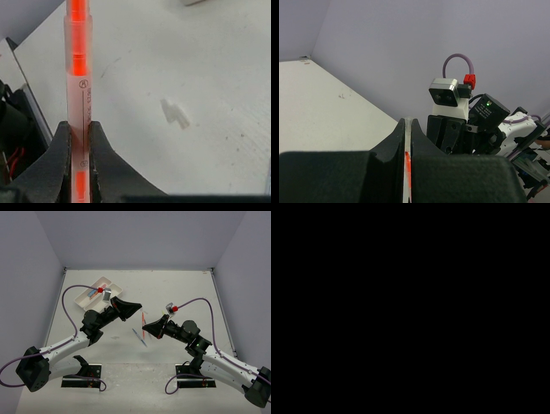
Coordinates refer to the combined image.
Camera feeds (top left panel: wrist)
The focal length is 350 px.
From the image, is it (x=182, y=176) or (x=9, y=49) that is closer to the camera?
(x=182, y=176)

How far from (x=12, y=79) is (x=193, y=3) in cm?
35.8

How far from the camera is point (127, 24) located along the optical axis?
0.56 metres

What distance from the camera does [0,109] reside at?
0.47 meters

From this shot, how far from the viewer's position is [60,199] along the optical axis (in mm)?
73

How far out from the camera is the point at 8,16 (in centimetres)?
70.9

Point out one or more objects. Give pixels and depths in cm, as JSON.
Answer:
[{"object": "orange marker", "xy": [77, 40], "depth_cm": 12.0}, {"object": "small white scrap", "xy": [174, 111], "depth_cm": 43.0}]

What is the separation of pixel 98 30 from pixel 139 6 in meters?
0.08

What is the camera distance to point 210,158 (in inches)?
14.89

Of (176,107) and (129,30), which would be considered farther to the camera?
(129,30)

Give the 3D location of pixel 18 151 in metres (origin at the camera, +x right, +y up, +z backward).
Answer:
(-0.175, -0.076, -0.509)

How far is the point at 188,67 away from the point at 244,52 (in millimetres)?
69

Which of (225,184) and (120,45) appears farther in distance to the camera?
(120,45)

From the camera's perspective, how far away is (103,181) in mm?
86

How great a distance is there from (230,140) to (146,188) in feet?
1.02

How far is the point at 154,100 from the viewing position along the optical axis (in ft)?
1.49

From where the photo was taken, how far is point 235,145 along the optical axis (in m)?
0.37

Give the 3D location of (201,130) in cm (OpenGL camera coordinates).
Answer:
(7.2, -3.1, -39.9)
